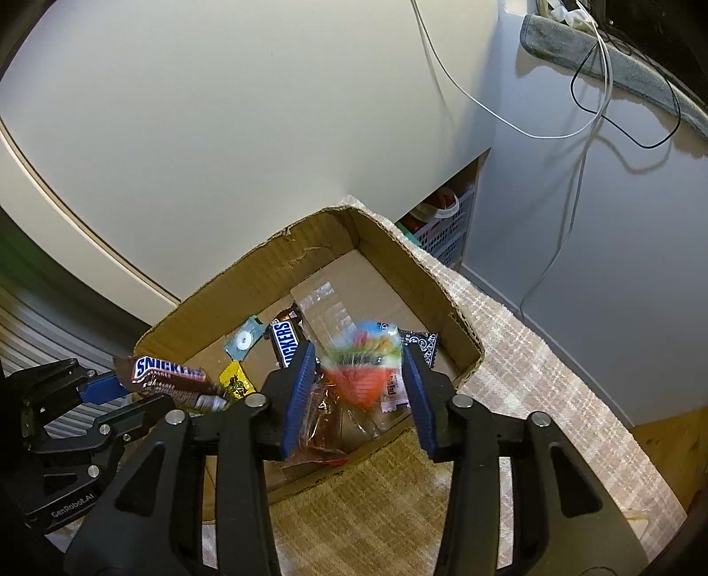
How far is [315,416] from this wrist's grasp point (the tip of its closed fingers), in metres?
0.066

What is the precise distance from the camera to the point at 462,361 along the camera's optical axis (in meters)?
0.174

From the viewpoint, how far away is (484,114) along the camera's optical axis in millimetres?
404

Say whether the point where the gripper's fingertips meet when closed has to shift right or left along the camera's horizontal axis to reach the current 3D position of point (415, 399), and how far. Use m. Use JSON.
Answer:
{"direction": "right", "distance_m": 0.020}

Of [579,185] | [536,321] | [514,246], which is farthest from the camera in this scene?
[536,321]

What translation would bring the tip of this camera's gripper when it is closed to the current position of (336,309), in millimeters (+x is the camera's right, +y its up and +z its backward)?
(-18, 10, -106)

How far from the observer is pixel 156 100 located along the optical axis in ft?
0.413

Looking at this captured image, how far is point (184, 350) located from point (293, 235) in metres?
0.162

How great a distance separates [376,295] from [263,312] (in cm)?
11.0

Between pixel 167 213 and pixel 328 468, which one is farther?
pixel 167 213

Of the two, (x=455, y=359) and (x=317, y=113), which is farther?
(x=317, y=113)

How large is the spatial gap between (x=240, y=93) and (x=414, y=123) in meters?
0.239

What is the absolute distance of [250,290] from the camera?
0.761ft

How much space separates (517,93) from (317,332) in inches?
20.89

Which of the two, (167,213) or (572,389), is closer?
(572,389)

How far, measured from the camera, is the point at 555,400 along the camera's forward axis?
159mm

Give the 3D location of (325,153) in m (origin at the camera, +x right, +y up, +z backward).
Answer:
(-0.032, 0.135, -0.270)

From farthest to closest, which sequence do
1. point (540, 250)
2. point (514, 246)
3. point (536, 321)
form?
point (536, 321) > point (514, 246) > point (540, 250)

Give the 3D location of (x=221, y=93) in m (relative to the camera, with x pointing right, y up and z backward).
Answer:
(-0.106, 0.147, -0.159)

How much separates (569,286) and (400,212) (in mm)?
500

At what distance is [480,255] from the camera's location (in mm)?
802

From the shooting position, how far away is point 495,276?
79.4 cm

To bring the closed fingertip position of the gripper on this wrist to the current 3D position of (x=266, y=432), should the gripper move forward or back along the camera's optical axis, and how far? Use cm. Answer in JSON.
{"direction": "back", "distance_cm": 6.3}

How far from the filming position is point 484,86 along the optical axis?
13.73 inches

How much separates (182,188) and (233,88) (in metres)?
0.094

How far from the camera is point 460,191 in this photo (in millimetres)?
608

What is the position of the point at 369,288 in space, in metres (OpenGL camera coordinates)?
(0.012, -0.008, -0.241)
